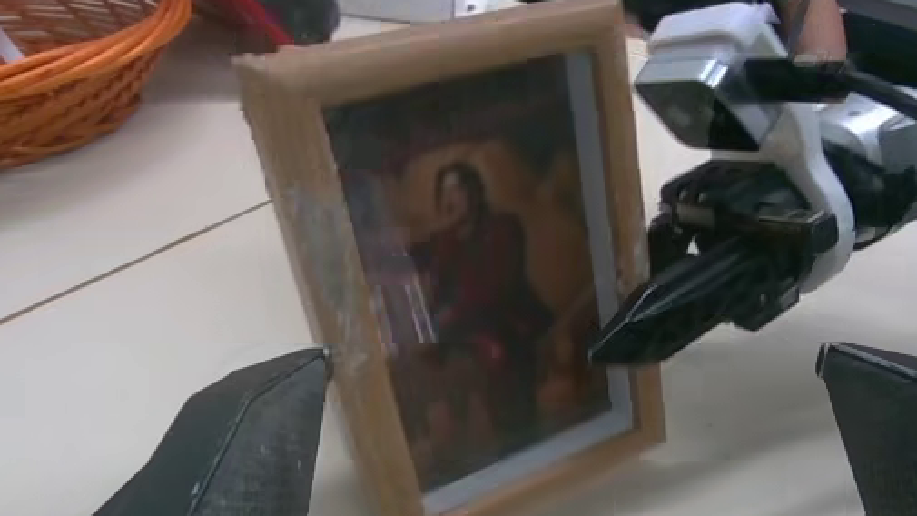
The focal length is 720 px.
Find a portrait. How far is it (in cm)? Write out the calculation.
Pixel: (451, 168)
Edges: (426, 27), (514, 509)
Span in the image = sqrt((514 - 426)^2 + (509 - 27)^2) = 490 px
Actual span: about 15.9 cm
Distance = focal length * actual span / span in the image = 720 * 15.9 / 490 = 23.4 cm
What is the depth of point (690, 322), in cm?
24.6
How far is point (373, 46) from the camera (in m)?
0.192
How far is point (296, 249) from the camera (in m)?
0.204
